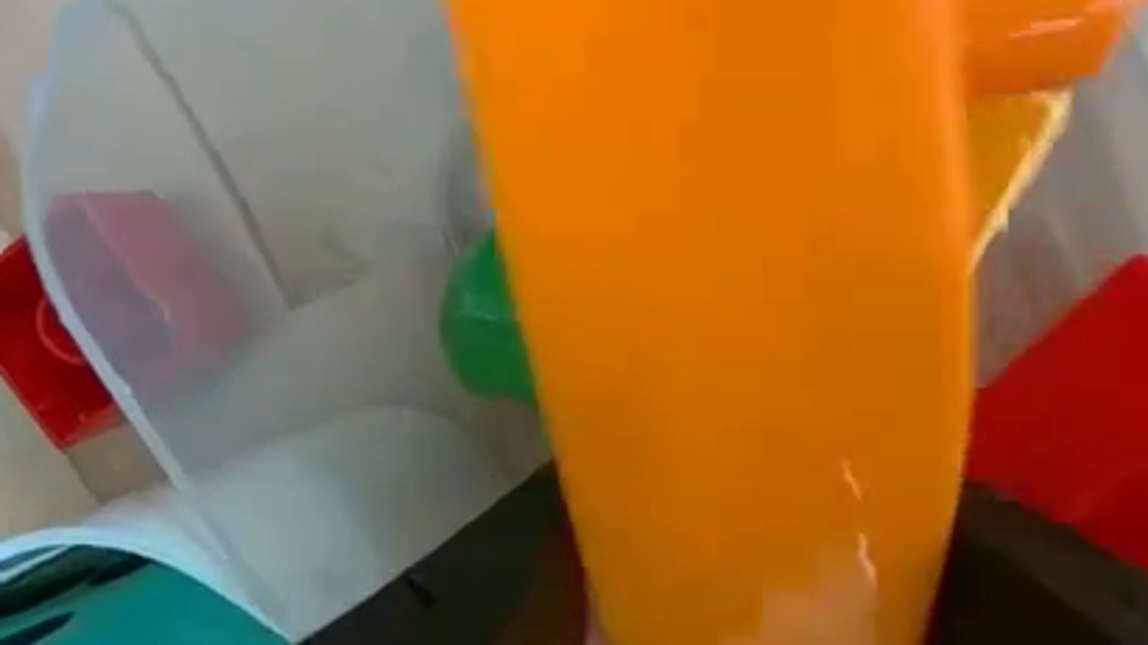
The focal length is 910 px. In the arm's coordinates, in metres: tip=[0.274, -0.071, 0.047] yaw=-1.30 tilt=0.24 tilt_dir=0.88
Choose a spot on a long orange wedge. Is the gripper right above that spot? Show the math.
Long orange wedge: pixel (716, 330)
Going straight down, the gripper lands at: (757, 508)
Gap right in the image ≈ -0.002 m
Gap up in the image ≈ 0.026 m
Image right, in the arm's axes = (cos(yaw), sin(yaw)) = (cos(-1.30), sin(-1.30)) = (0.267, -0.964)
Image up, in the arm's axes = (-sin(yaw), cos(yaw)) = (0.964, 0.267)
Move = gap right × image right + gap up × image up = -0.002 × (0.267, -0.964) + 0.026 × (0.964, 0.267) = (0.025, 0.009) m
Target = tip + move = (0.274, -0.071) + (0.025, 0.009) = (0.299, -0.062) m
Distance to move = √(0.025² + 0.009²) = 0.027 m
Lined up (within 0.02 m)? 0.027 ≥ 0.02, so no
